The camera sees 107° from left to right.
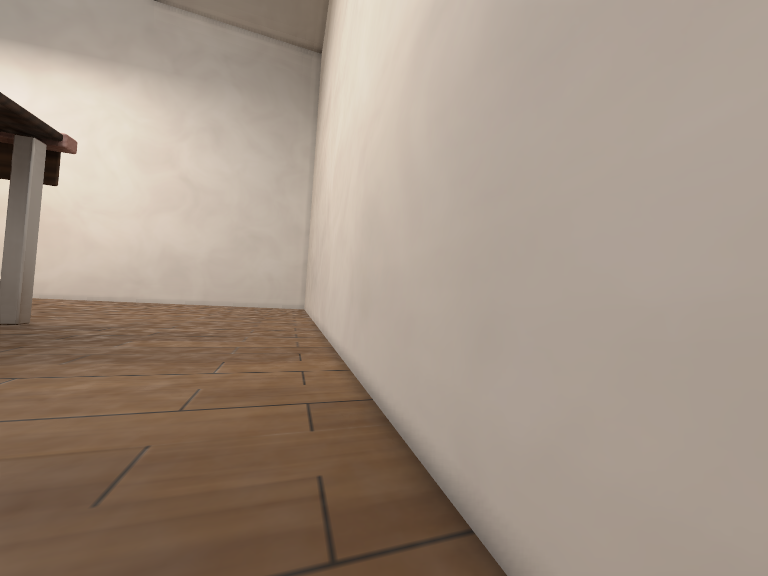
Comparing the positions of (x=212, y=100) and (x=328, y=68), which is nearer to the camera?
(x=328, y=68)

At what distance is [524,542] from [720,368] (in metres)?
0.162

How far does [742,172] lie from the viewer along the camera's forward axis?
0.107 metres

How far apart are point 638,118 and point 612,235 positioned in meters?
0.057

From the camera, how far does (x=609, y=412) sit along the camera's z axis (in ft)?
0.476

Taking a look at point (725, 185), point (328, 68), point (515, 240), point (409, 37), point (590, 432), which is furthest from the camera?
point (328, 68)

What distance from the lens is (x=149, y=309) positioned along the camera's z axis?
1922mm

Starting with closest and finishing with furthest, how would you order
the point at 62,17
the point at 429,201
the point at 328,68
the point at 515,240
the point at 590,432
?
the point at 590,432
the point at 515,240
the point at 429,201
the point at 328,68
the point at 62,17

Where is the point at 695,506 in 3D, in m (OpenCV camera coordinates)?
(0.123, 0.086, 0.113)

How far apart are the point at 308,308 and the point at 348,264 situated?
1.589m

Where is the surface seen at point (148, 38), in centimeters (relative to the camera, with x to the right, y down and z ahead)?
(-205.5, -217.8, 249.4)

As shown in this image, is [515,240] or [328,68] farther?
[328,68]

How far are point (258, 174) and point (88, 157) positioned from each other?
4.236 ft

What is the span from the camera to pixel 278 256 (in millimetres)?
2819

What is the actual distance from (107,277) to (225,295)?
894mm

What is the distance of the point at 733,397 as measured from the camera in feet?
0.346

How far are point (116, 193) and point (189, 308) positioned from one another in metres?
1.252

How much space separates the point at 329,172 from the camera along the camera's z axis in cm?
148.5

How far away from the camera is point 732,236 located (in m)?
0.108

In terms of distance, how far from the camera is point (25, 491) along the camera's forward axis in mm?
251

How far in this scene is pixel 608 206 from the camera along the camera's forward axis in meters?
0.152

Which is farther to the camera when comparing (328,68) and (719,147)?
(328,68)

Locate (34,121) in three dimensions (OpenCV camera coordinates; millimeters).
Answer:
(-1236, -589, 1011)
